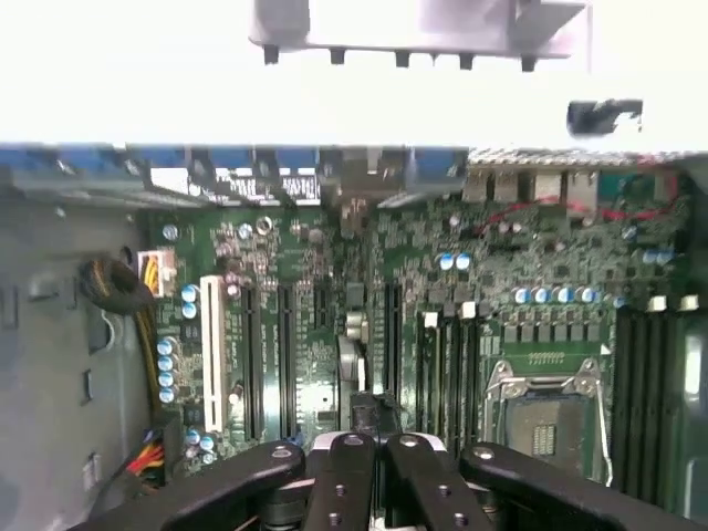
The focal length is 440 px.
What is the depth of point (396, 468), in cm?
9.7
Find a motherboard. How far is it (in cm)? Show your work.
Position in the image: (476, 301)
Opposite edges: (157, 315), (616, 326)
Size in pixels = sqrt((616 - 157)^2 + (326 - 315)^2) = 459 px
True size: about 27.5 cm
Depth = focal length * true size / size in pixels = 440 * 27.5 / 459 = 26.4 cm
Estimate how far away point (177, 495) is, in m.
0.083
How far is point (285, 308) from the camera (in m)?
0.250
